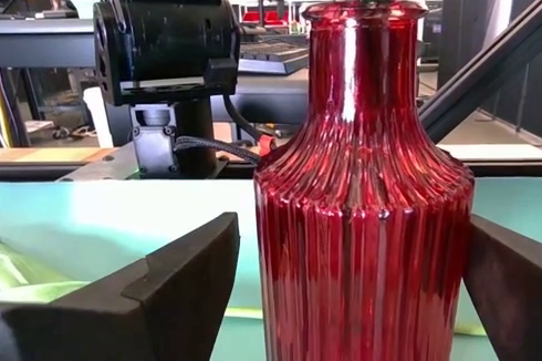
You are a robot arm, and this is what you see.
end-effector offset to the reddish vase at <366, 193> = Right 0.002m, then up 0.022m, then back 0.023m
